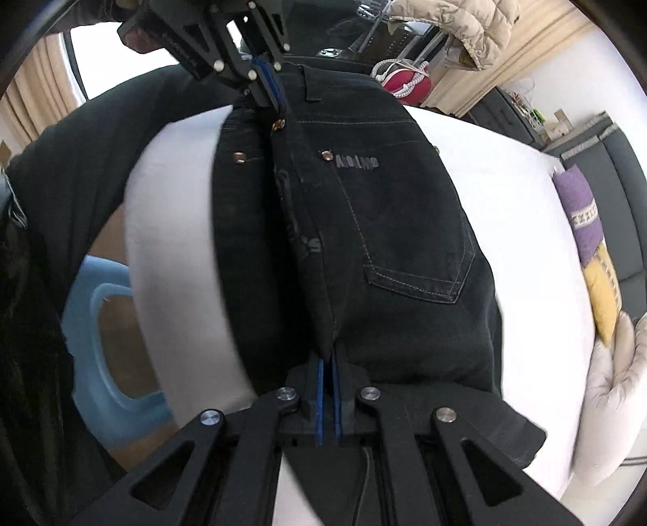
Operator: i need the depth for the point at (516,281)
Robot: 11.0 inches
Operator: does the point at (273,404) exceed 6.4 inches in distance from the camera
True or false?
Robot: false
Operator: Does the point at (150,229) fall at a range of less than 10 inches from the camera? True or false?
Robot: true
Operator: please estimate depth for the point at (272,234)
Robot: 6.3 inches
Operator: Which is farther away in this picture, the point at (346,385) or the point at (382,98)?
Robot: the point at (382,98)
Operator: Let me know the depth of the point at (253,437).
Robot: 2.4 inches
